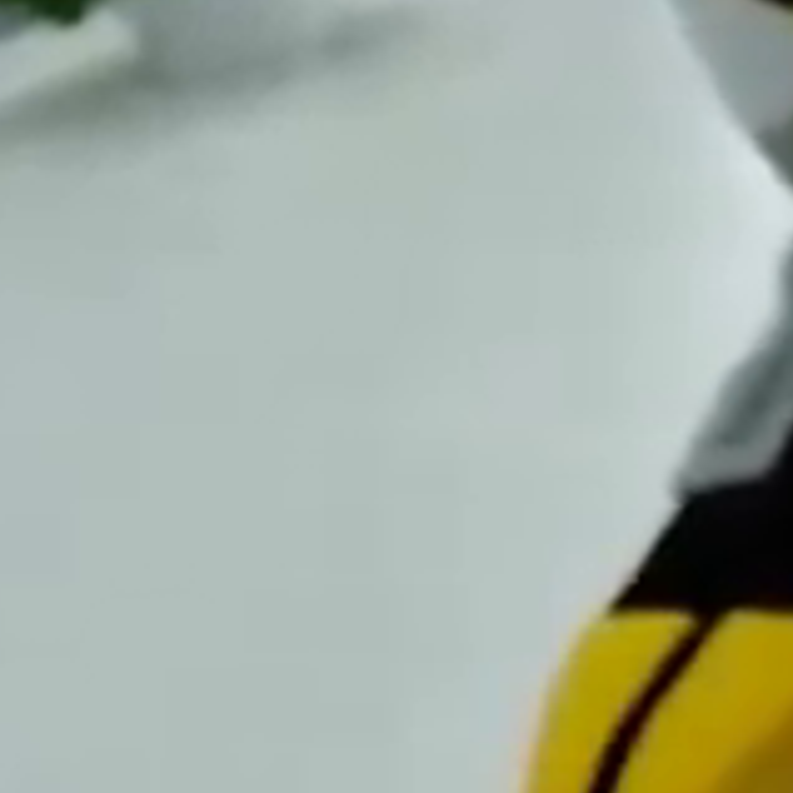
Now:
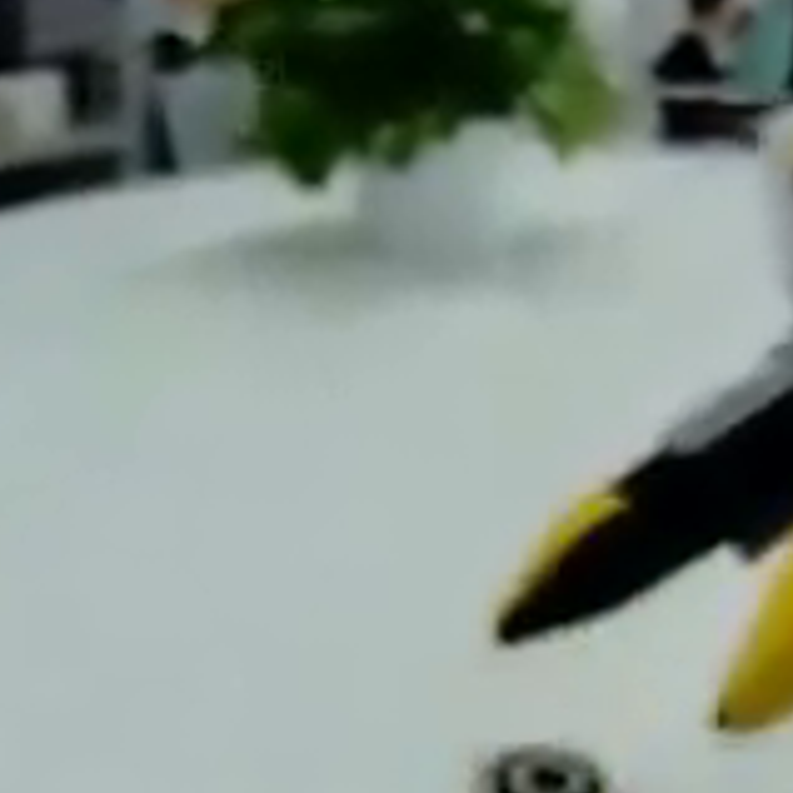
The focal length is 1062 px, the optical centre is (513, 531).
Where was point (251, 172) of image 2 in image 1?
[21, 30]
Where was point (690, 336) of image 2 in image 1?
[578, 97]
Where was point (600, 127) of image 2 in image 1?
out of view
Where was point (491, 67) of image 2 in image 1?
out of view
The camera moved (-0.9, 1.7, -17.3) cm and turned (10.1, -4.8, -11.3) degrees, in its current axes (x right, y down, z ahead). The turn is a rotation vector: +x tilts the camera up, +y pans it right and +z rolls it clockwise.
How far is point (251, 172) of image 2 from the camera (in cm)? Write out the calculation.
Same point in image 1: (21, 30)
Lens distortion: too large to triangulate
Depth by eye ≈ 135.5 cm
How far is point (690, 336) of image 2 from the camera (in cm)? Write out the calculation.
Same point in image 1: (578, 97)
Lens distortion: too large to triangulate
Depth by eye ≈ 72.3 cm
